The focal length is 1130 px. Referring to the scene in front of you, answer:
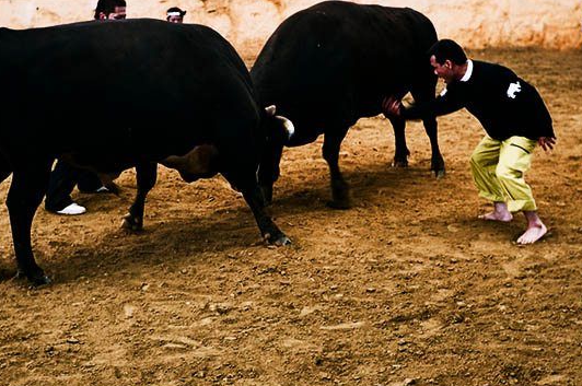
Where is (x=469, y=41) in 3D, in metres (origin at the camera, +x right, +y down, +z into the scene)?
(2.46, -2.09, 15.52)

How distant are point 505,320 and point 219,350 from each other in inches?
62.3

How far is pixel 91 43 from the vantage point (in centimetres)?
710

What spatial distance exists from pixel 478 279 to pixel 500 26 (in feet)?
30.4

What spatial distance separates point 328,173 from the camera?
32.0 ft

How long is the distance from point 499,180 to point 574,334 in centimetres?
175

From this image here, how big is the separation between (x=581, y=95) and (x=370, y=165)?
355 centimetres

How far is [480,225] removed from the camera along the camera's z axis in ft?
26.1

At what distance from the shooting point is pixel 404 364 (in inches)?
225

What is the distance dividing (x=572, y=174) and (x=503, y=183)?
2.07m

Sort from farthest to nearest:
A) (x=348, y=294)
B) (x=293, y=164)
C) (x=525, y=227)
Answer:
1. (x=293, y=164)
2. (x=525, y=227)
3. (x=348, y=294)

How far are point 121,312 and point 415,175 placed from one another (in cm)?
380

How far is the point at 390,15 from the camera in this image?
376 inches

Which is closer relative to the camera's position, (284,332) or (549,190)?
(284,332)

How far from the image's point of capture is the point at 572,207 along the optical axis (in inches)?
329

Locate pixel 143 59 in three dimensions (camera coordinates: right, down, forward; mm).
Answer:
(-942, -854, 7169)

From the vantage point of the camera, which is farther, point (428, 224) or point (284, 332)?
point (428, 224)

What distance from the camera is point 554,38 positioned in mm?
15449

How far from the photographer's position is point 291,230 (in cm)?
797

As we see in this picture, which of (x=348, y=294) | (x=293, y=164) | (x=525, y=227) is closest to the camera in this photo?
(x=348, y=294)

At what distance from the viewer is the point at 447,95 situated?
7492 mm

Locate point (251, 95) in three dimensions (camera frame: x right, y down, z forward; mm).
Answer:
(-270, -659, 7614)

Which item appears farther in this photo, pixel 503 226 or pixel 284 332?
pixel 503 226
